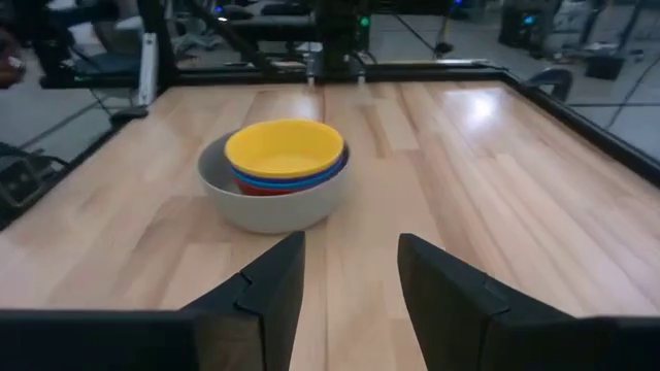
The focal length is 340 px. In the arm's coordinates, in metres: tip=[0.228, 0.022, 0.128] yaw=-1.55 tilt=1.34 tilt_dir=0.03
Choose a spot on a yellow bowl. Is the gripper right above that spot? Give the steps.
Yellow bowl: pixel (284, 147)
Going straight down, the gripper lands: below the image
Gap right in the image ~ -0.063 m
Gap up in the image ~ 0.263 m
Image right, in the arm's axes = (cos(yaw), sin(yaw)) = (cos(-1.55), sin(-1.55)) = (0.021, -1.000)
Image up, in the arm's axes = (-sin(yaw), cos(yaw)) = (1.000, 0.021)
Move = gap right * image right + gap up * image up = -0.063 * (0.021, -1.000) + 0.263 * (1.000, 0.021) = (0.262, 0.069) m
Goal = tip + move = (0.228, 0.022) + (0.262, 0.069) = (0.490, 0.091) m
Length of the move = sqrt(0.262**2 + 0.069**2) = 0.271 m
Lined up (within 0.02 m)? 0.271 >= 0.02, so no
